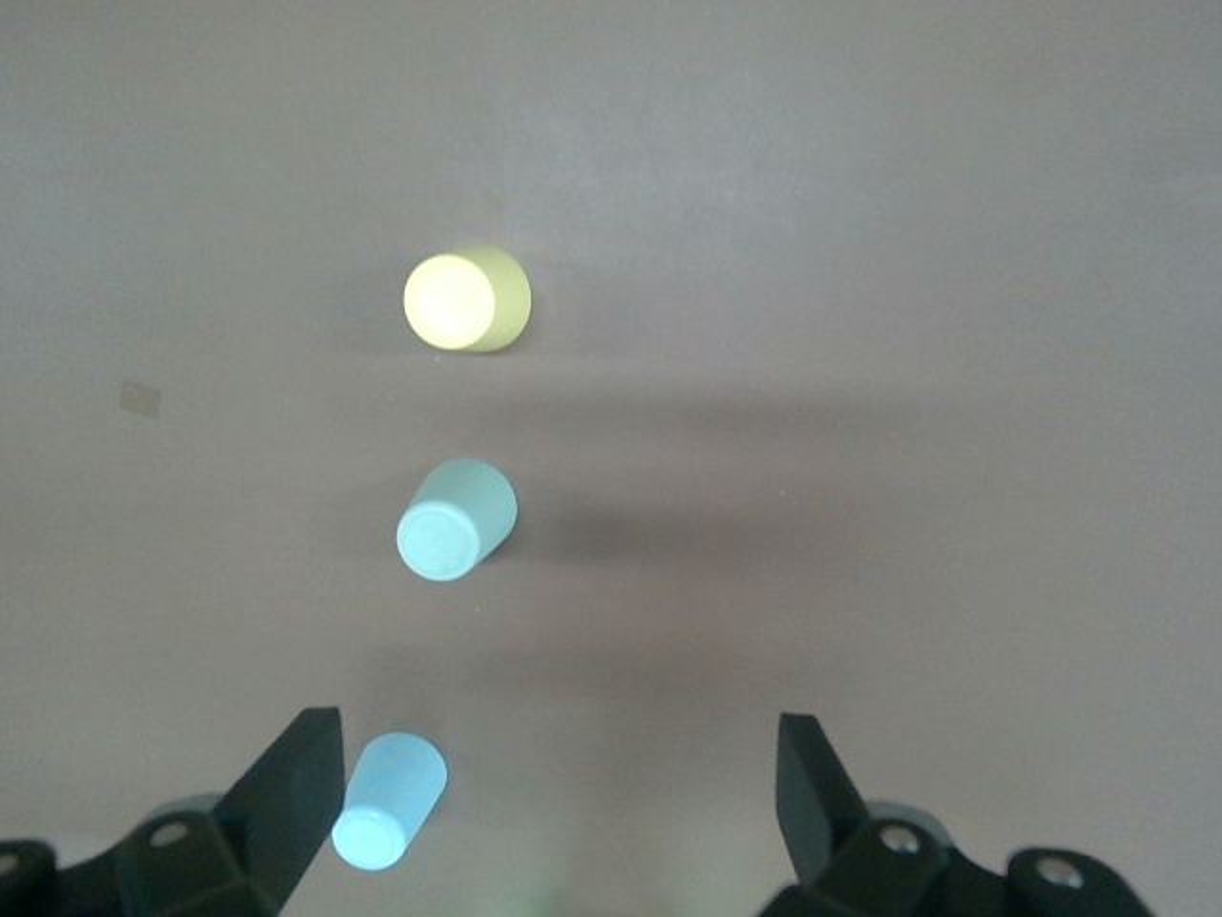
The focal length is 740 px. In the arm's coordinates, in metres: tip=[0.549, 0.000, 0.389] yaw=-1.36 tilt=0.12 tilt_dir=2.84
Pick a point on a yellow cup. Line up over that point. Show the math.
Yellow cup: pixel (468, 295)
Spot straight below the gripper: (626, 425)
Gap right in the image ≈ -0.093 m
Gap up in the image ≈ 0.096 m
Image right, in the arm's axes = (cos(yaw), sin(yaw)) = (cos(-1.36), sin(-1.36)) = (0.209, -0.978)
Image up, in the arm's axes = (-sin(yaw), cos(yaw)) = (0.978, 0.209)
Move = gap right × image right + gap up × image up = -0.093 × (0.209, -0.978) + 0.096 × (0.978, 0.209) = (0.074, 0.111) m
Target = tip + move = (0.549, 0.000) + (0.074, 0.111) = (0.623, 0.111) m
Distance to move = √(0.074² + 0.111²) = 0.133 m
Lined up already (within 0.02 m)? 0.133 ≥ 0.02, so no
